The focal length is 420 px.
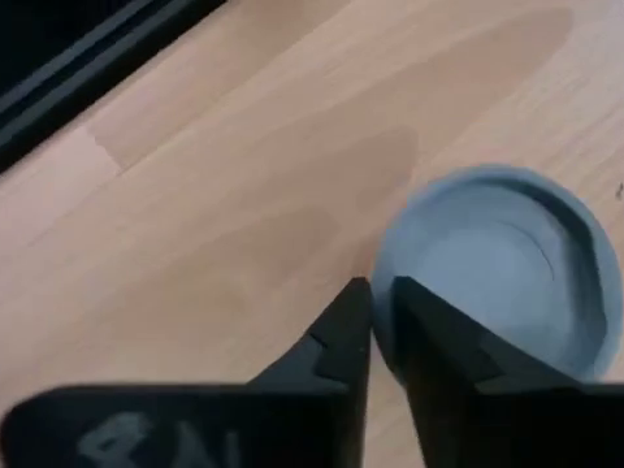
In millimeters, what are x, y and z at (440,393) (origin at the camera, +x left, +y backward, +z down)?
(-22, -71, 27)

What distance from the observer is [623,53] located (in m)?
0.166

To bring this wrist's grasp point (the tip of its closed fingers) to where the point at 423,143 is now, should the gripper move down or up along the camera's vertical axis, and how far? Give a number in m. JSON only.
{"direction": "up", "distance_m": 0.054}

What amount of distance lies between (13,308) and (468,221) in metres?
0.158

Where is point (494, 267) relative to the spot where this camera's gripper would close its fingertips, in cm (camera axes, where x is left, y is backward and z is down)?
(-3.5, -1.2, -0.9)

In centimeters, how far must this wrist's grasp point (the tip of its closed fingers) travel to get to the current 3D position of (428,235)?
2.7

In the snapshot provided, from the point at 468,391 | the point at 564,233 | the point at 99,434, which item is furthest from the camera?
the point at 564,233

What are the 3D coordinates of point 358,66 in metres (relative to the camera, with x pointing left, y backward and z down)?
(-0.019, -0.166, -0.066)

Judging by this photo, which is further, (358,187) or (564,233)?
(358,187)

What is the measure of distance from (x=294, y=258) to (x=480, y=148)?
0.085 m

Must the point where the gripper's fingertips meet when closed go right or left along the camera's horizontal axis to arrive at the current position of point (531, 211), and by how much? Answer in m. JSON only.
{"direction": "right", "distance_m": 0.047}

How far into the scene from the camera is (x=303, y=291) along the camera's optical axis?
155 millimetres

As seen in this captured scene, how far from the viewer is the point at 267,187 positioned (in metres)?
0.160

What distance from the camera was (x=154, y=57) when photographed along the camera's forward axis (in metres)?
0.221

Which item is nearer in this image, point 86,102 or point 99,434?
point 99,434

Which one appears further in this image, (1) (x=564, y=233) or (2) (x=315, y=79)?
(2) (x=315, y=79)

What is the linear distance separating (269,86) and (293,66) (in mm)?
12

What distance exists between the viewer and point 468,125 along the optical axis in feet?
0.535

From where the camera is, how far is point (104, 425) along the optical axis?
0.114 feet

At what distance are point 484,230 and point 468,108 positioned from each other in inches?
2.60

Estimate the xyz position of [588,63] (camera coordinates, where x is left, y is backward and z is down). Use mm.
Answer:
(-115, -166, -72)

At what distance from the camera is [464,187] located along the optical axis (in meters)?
0.122

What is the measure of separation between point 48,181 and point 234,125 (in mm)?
107

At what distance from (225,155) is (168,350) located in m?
0.074

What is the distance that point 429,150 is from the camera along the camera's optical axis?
0.531ft

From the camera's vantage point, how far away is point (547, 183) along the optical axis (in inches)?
4.70

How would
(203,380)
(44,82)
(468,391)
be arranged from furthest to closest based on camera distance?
1. (44,82)
2. (203,380)
3. (468,391)
